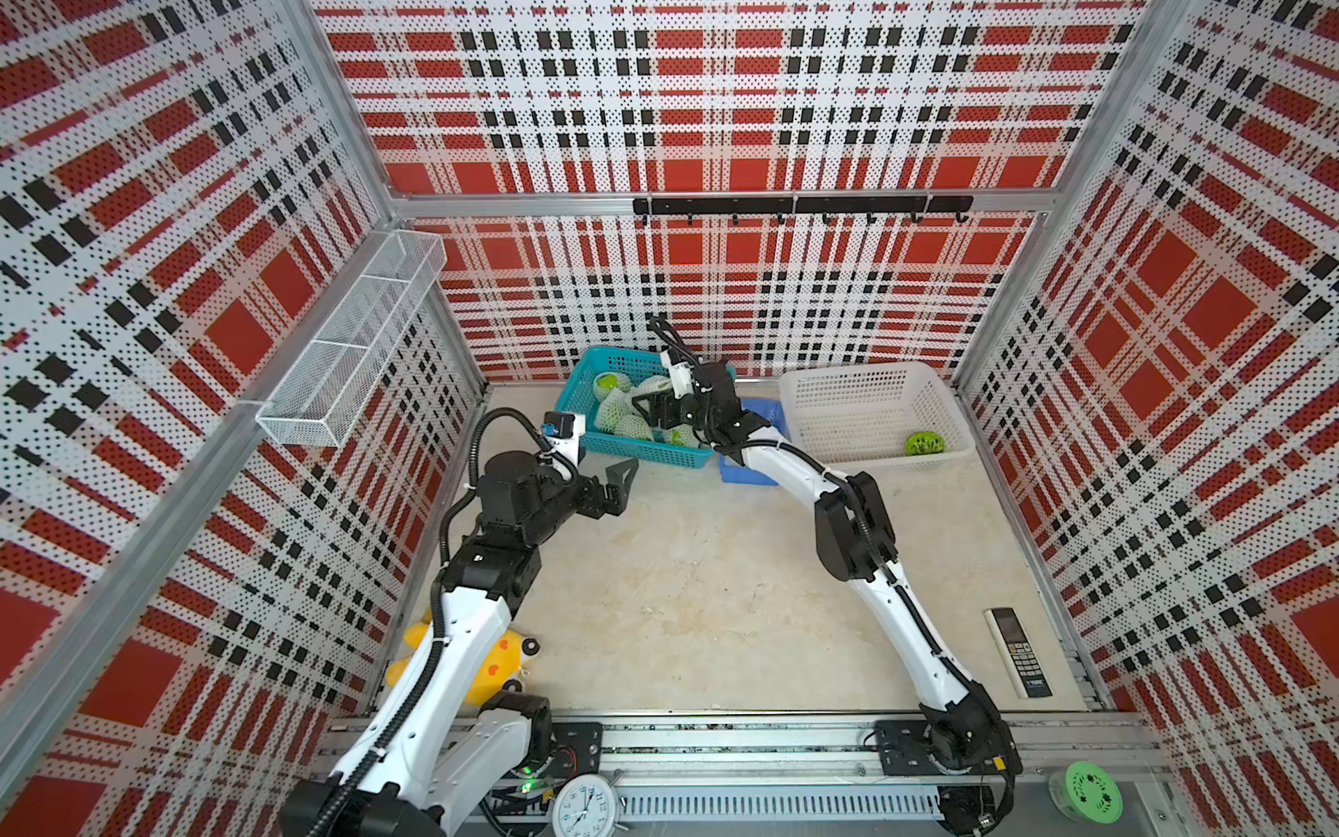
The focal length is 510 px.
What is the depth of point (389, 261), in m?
0.937
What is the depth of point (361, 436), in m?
0.859
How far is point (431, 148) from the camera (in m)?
0.855
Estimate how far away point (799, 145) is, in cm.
85.5
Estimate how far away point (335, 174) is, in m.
0.804
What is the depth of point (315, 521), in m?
0.753
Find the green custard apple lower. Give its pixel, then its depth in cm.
(918, 443), 103.0 cm
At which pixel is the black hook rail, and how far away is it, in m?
(650, 206), 0.897 m
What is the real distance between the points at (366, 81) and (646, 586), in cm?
92.0
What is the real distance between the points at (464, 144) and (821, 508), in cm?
81.6
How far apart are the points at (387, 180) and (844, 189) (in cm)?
79.8
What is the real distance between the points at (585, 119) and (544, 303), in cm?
39.4
